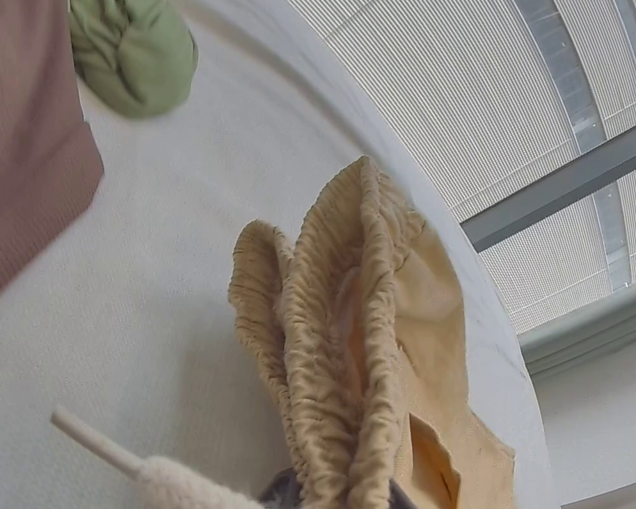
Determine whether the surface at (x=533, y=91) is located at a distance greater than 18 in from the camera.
yes
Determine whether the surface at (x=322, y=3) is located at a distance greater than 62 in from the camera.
no
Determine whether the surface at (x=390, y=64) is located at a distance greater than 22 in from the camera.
yes
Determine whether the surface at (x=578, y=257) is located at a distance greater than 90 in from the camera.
no
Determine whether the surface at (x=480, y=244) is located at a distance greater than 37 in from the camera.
yes
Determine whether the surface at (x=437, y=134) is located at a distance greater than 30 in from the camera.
yes
